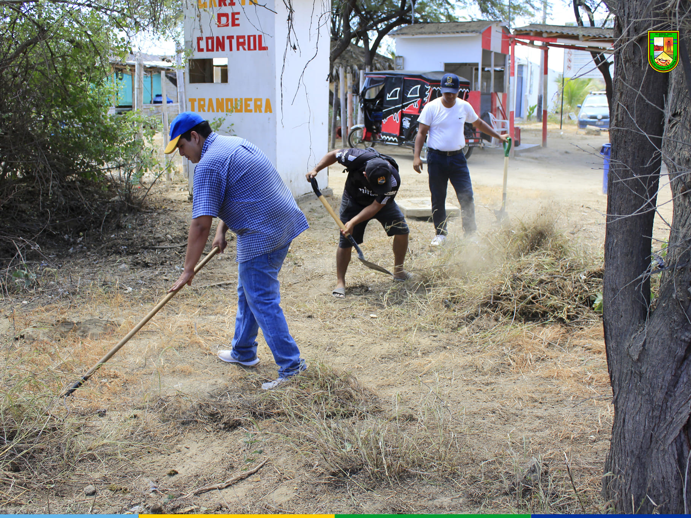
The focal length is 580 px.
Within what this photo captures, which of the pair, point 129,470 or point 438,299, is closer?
point 129,470

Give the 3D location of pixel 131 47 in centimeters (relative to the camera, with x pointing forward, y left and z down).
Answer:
(685, 253, -251)

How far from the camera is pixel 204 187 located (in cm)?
332

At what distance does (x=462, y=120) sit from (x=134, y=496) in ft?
16.9

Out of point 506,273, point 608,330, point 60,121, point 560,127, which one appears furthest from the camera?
point 560,127

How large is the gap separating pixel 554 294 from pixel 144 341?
3258 millimetres

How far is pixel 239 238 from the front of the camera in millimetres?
3568

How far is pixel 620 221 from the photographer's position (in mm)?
2274

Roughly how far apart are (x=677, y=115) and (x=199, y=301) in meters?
4.09

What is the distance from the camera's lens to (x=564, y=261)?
5.02 metres

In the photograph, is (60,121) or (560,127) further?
(560,127)

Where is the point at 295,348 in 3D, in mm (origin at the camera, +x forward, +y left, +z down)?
(3645, 315, 563)

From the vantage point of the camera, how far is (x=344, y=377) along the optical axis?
3487 mm

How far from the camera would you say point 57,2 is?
5.47 meters

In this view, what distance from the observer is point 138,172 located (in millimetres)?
7219

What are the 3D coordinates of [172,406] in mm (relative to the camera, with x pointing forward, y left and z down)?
(3293, 984, 841)

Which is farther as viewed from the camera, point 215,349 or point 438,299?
point 438,299

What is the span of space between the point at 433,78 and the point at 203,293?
10.4 meters

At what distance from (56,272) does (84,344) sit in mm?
1781

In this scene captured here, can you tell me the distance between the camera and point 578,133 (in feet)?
75.0

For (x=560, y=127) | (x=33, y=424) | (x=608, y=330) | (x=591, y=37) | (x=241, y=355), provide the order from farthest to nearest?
(x=560, y=127) > (x=591, y=37) > (x=241, y=355) > (x=33, y=424) > (x=608, y=330)

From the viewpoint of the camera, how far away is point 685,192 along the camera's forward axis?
2.08 metres

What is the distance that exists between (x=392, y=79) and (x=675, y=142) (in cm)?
1312
